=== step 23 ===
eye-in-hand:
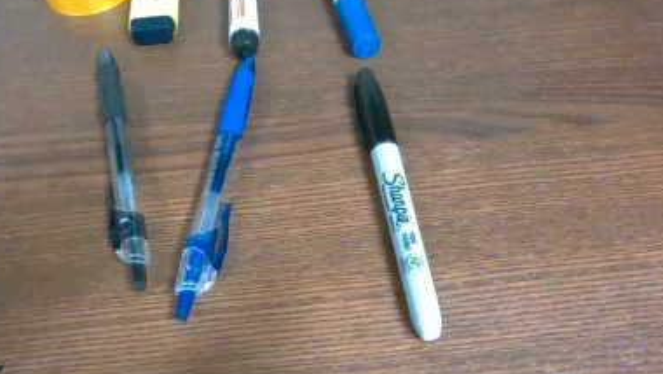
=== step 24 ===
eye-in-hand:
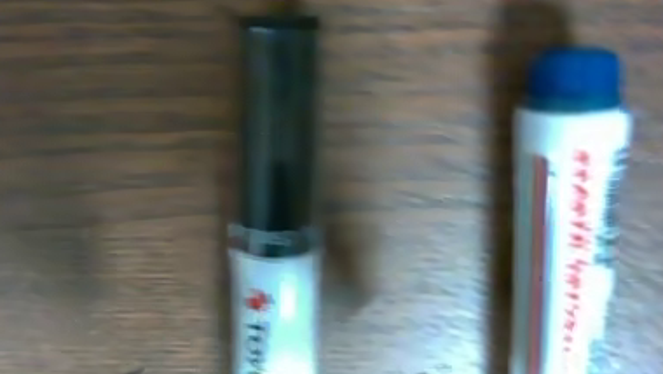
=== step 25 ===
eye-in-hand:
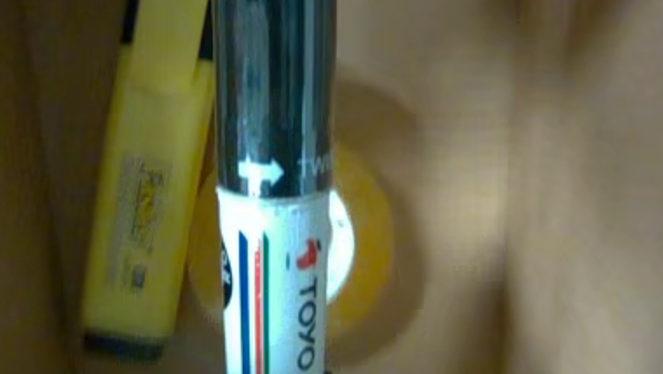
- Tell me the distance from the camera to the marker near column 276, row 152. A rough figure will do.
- approximately 7 centimeters
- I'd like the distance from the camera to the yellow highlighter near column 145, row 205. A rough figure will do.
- approximately 15 centimeters
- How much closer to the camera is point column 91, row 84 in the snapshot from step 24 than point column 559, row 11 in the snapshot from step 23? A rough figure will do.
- 23 centimeters
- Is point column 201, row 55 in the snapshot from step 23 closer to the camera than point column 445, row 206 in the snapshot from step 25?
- nope
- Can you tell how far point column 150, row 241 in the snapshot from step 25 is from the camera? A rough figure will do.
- approximately 15 centimeters
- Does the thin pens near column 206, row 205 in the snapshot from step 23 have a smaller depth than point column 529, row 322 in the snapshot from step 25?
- nope
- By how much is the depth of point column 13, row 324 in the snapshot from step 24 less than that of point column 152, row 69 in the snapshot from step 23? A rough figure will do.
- 18 centimeters
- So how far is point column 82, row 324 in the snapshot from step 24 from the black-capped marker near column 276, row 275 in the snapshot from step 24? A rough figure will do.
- approximately 5 centimeters
